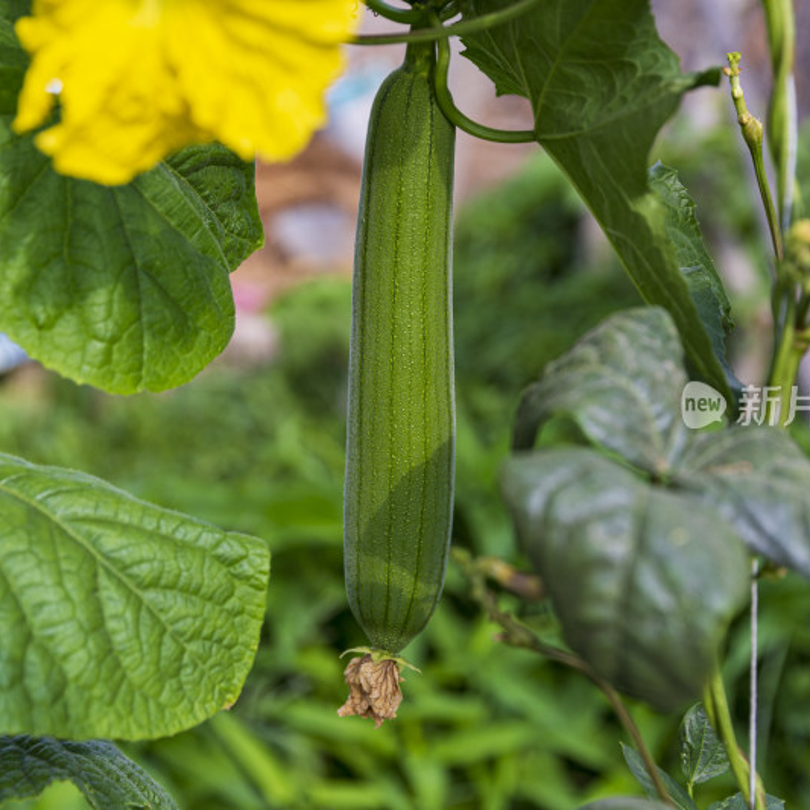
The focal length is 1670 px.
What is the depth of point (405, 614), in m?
0.831
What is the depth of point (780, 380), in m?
0.751
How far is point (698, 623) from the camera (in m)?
0.611
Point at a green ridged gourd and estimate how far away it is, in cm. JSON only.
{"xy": [403, 362], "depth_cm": 81.2}
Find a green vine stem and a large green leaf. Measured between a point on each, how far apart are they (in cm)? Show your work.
Green vine stem: pixel (552, 652), depth ≈ 79.3 cm
Large green leaf: pixel (81, 245), depth ≈ 84.3 cm
Gap in the image plane ≈ 30.7 cm
Depth gap = 84.3 - 79.3 = 5.0 cm
Straight-line distance = √(gap in the image plane² + depth gap²) = √(30.7² + 5.0²) = 31.1 cm
